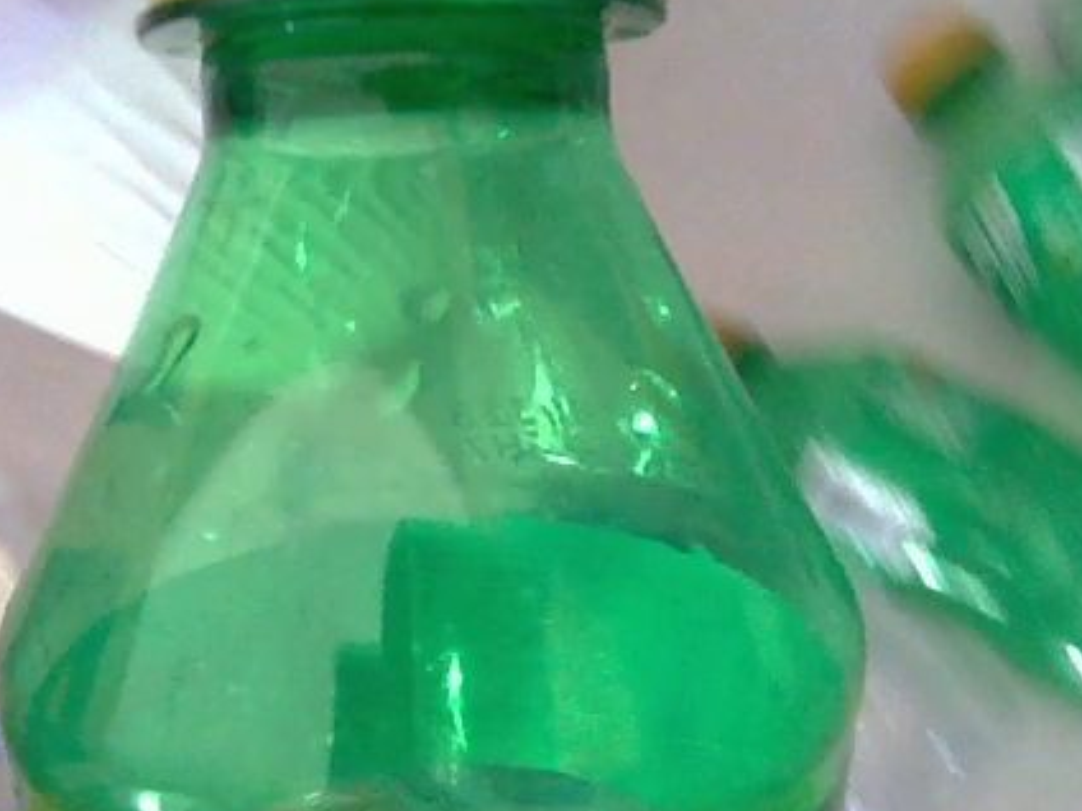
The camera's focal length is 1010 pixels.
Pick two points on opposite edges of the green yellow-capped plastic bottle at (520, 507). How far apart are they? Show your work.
Actual span ≈ 5.3 cm
Edge pixels: (59, 507), (805, 507)
Apparent span = 805 - 59 = 746 px
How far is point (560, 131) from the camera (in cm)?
6.8
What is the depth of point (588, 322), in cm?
6.5
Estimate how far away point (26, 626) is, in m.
0.068
